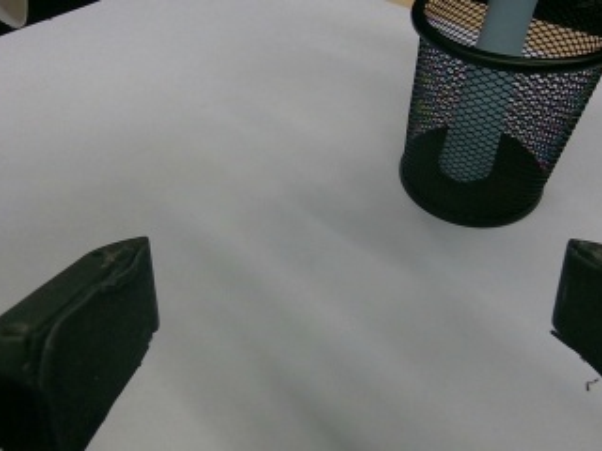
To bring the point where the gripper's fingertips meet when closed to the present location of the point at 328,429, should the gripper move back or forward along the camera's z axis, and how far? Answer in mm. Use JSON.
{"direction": "forward", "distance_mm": 51}

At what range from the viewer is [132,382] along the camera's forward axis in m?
0.181

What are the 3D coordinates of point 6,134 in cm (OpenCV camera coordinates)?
(-21.6, -6.7, 30.8)

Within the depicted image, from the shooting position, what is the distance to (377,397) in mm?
168

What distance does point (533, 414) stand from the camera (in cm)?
15.9

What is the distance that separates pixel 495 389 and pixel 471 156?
104mm

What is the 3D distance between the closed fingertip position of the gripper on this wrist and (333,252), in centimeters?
10.5

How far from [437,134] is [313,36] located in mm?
225

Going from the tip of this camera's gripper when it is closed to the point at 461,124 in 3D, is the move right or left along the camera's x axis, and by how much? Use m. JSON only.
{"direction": "right", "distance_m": 0.058}

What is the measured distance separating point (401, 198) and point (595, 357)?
0.166 meters

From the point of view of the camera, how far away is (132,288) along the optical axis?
0.075m

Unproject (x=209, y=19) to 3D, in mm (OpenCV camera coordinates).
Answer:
(-89, -203, 404)

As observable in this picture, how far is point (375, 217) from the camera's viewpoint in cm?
23.0

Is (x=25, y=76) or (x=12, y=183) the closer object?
(x=12, y=183)

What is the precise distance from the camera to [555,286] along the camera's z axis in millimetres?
192

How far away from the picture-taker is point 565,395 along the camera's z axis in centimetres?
16.2

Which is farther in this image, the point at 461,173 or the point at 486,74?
the point at 461,173

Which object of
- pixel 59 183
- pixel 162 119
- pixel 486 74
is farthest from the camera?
pixel 162 119

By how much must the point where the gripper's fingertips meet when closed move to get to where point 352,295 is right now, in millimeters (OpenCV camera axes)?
(12, 28, 88)

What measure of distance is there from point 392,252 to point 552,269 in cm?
7.9

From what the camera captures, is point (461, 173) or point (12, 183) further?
point (12, 183)

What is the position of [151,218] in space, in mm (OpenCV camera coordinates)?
(-87, -4, 243)

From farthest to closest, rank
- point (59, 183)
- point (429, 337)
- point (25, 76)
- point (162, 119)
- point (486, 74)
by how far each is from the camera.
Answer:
1. point (25, 76)
2. point (162, 119)
3. point (59, 183)
4. point (429, 337)
5. point (486, 74)

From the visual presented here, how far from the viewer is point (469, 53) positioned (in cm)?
15.2

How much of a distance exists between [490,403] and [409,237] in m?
0.088

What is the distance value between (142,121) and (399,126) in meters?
0.187

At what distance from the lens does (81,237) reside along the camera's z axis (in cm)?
23.8
